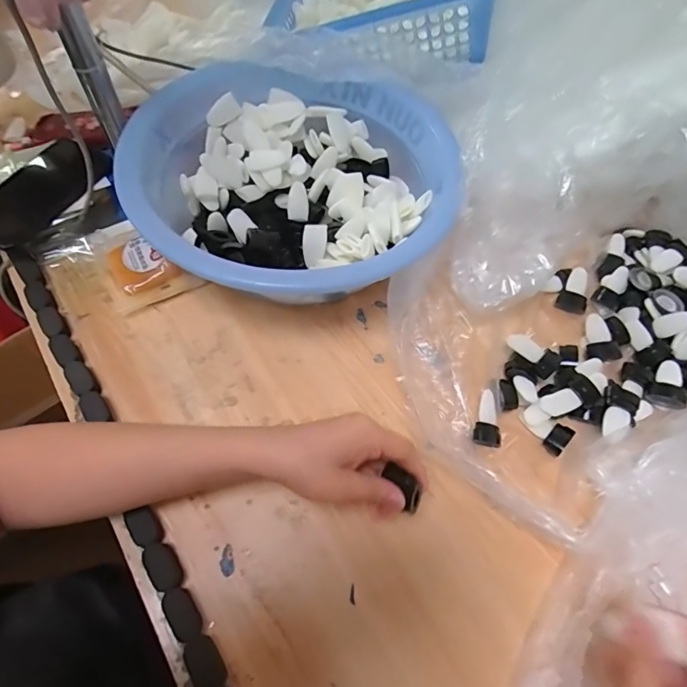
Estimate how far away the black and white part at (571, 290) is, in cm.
48.9
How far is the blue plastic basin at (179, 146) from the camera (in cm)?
46.6
